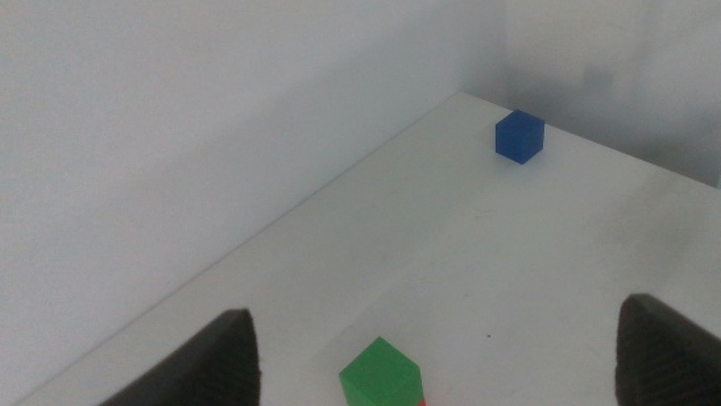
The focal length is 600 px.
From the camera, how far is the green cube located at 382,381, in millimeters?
Approx. 501 millimeters.
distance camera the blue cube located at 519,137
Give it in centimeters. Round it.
Approx. 84 centimeters.
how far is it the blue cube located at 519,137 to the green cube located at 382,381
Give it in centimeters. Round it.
Approx. 45 centimeters.
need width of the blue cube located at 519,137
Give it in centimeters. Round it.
Approx. 7 centimeters.
